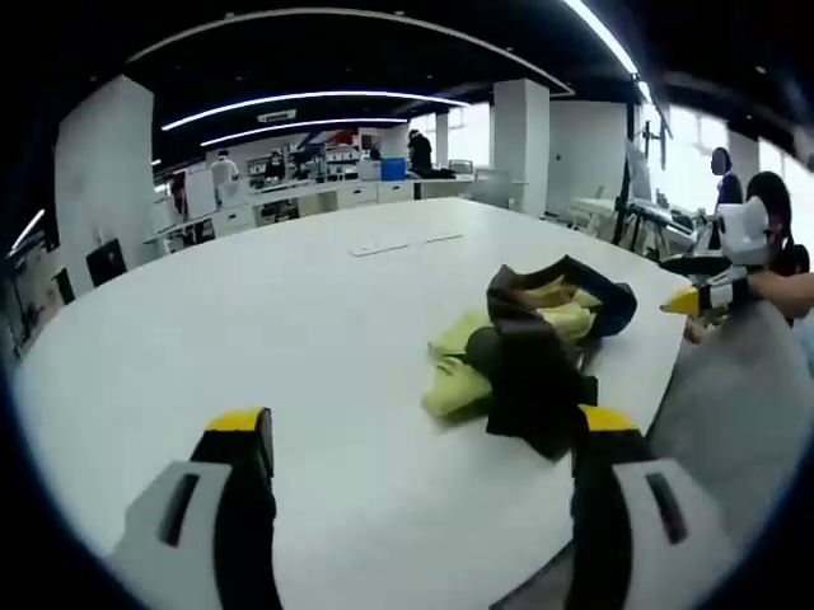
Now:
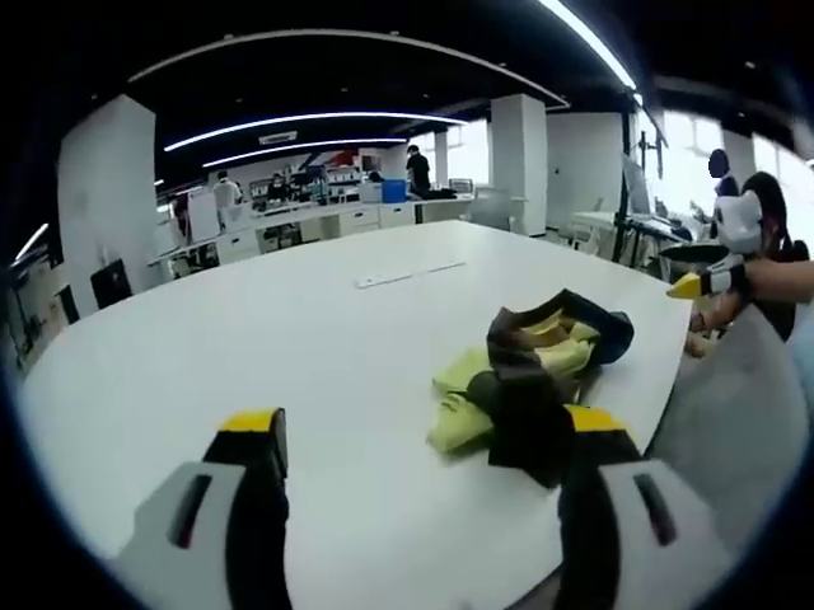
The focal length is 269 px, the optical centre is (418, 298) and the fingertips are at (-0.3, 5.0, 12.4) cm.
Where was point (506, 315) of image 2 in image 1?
[508, 274]
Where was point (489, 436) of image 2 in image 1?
[487, 400]
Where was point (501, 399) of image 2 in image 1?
[502, 355]
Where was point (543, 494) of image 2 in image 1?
[544, 465]
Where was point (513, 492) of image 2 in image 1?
[512, 461]
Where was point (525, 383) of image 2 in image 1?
[528, 338]
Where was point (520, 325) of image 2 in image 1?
[522, 287]
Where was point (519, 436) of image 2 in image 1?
[520, 400]
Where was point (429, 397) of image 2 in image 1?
[424, 360]
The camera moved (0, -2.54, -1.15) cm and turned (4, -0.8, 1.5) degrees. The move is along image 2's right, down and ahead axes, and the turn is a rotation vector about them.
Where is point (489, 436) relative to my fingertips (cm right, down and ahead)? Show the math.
Same point in image 1: (487, 400)
Lens distortion: too large to triangulate
Depth ≈ 22.8 cm
Right of the camera ≈ 6.8 cm
Down from the camera ≈ 13.3 cm
Offset = (right, down, depth) - fingertips = (6.8, 13.3, 22.8) - (-0.3, 5.0, 12.4) = (7.1, 8.3, 10.4) cm
Would closing now pinch that exact spot? no
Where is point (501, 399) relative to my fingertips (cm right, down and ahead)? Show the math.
Same point in image 1: (502, 355)
Lens distortion: too large to triangulate
Depth ≈ 18.6 cm
Right of the camera ≈ 6.3 cm
Down from the camera ≈ 7.6 cm
Offset = (right, down, depth) - fingertips = (6.3, 7.6, 18.6) - (-0.3, 5.0, 12.4) = (6.6, 2.6, 6.2) cm
Would closing now pinch that exact spot? no
